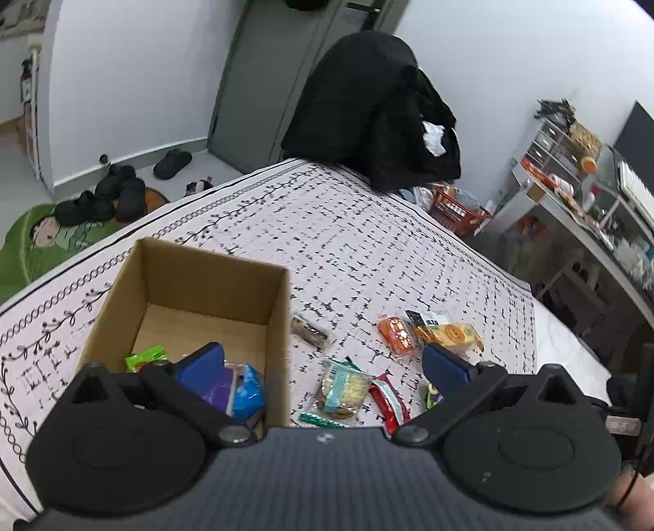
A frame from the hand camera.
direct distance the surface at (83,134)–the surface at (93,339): 45.3 inches
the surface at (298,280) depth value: 15.6 inches
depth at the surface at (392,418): 11.0 inches
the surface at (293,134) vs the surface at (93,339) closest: The surface at (93,339)
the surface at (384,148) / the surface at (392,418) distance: 21.1 inches
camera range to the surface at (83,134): 31.7 inches
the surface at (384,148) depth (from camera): 24.0 inches
